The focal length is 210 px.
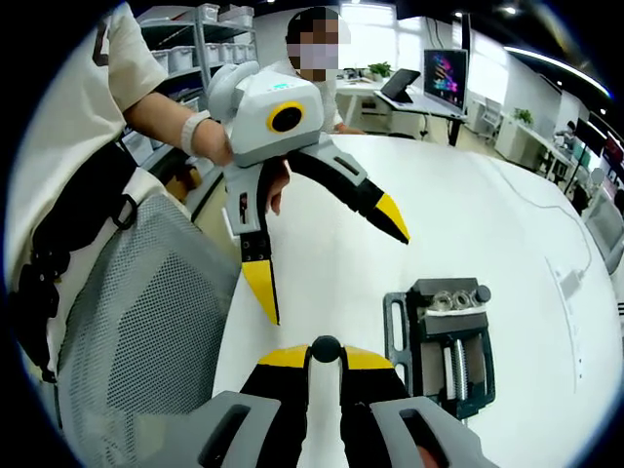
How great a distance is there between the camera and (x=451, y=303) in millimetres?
166

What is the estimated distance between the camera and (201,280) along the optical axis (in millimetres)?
231

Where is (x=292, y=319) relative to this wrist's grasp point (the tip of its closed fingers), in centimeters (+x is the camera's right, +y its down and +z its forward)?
(-3.5, 1.9, 9.5)

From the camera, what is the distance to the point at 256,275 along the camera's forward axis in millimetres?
138

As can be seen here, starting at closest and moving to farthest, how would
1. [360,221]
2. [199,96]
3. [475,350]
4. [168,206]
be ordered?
1. [475,350]
2. [168,206]
3. [360,221]
4. [199,96]

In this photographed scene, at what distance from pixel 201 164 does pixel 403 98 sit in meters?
1.77

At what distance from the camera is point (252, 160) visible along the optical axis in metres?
0.15

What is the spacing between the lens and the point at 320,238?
0.29 m

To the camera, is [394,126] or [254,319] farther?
[394,126]

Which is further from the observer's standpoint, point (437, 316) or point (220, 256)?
point (220, 256)

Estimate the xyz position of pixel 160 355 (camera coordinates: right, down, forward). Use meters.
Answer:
(-0.181, 0.122, 0.156)

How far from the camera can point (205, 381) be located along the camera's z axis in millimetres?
192

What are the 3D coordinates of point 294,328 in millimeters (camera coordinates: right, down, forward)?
(-29, 88, 213)

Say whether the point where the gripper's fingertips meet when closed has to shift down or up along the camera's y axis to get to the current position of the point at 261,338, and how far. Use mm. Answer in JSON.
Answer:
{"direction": "down", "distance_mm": 39}

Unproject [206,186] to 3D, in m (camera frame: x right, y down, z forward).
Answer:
(-1.054, -0.556, 1.633)

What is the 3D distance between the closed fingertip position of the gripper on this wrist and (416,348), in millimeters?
109

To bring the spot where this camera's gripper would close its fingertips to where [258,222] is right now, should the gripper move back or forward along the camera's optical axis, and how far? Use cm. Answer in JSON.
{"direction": "forward", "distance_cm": 2.1}

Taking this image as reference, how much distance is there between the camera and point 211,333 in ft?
0.73

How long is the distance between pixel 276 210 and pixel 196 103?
6.294ft

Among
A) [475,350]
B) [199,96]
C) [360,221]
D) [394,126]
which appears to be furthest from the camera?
[394,126]

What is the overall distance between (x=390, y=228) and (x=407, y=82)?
2.077 feet

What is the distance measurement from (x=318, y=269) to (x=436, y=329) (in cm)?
15.7

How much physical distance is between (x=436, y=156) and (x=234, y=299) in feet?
1.87

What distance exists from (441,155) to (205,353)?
0.68m

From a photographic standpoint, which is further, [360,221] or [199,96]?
[199,96]

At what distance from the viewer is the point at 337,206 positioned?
0.34 m

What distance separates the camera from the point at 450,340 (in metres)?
0.16
